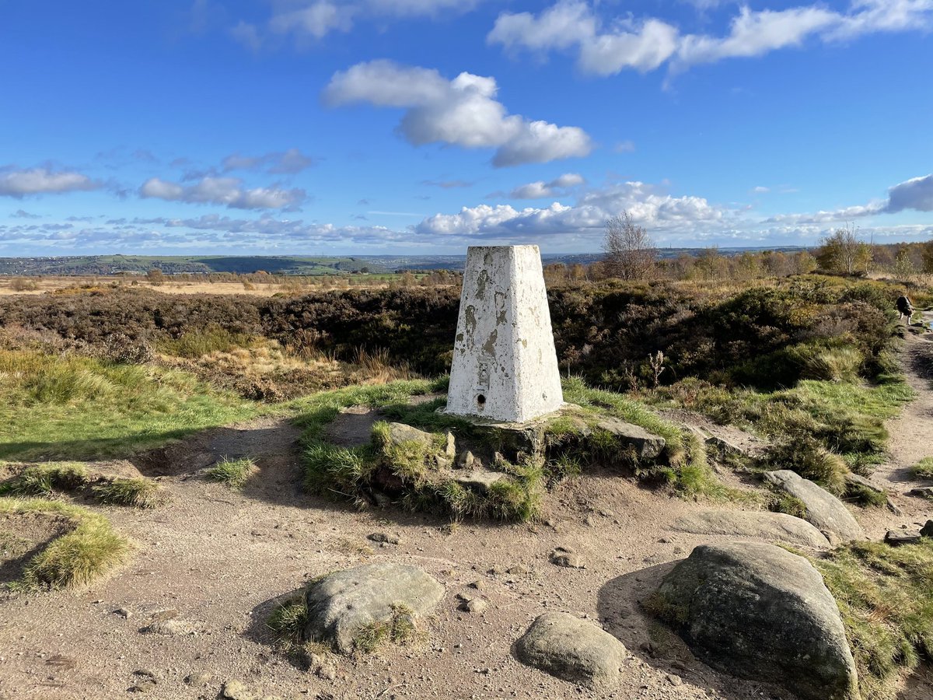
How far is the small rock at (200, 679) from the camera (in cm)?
322.1
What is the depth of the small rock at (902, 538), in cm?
578.1
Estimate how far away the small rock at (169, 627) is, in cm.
364.1
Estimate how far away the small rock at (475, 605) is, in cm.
412.5
